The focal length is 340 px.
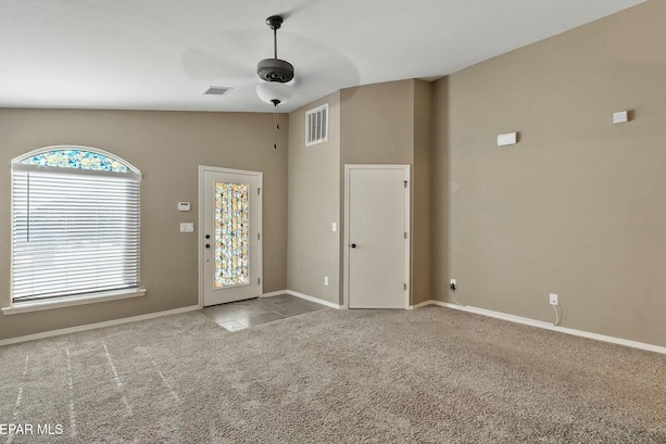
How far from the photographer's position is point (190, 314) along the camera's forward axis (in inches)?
184

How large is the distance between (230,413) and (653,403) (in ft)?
9.58

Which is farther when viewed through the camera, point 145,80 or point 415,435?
point 145,80

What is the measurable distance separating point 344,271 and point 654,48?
4086mm

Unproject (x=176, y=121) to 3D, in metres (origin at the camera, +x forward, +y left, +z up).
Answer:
(4.74, 2.19, 1.41)

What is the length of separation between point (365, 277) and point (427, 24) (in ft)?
10.4

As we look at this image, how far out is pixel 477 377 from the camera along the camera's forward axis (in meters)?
2.77

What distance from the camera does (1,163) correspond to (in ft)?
11.9

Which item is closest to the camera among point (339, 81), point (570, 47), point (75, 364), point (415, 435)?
point (415, 435)

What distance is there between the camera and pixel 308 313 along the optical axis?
4.67 m

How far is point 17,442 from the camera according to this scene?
2035 millimetres

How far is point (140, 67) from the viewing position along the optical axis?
325 centimetres

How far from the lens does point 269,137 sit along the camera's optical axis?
564 cm

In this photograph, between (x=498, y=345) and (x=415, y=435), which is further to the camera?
(x=498, y=345)

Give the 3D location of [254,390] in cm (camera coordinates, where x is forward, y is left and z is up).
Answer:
(260, 60, -128)

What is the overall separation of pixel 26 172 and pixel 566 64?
6.06 m

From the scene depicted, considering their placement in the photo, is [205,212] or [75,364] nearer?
[75,364]

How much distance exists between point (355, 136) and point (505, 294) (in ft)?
9.48

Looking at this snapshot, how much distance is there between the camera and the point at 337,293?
4.92 meters

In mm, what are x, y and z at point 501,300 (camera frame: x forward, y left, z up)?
(4297, -2132, -990)

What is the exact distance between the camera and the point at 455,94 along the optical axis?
187 inches

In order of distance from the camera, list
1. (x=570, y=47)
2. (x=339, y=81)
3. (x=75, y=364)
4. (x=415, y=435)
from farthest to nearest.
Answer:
(x=339, y=81) → (x=570, y=47) → (x=75, y=364) → (x=415, y=435)

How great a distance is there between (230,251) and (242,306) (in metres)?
0.87
